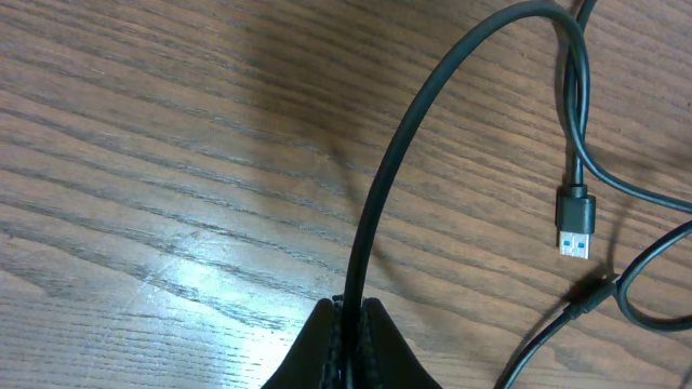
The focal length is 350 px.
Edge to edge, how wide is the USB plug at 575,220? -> ~16 millimetres
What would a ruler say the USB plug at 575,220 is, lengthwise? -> ~35 millimetres
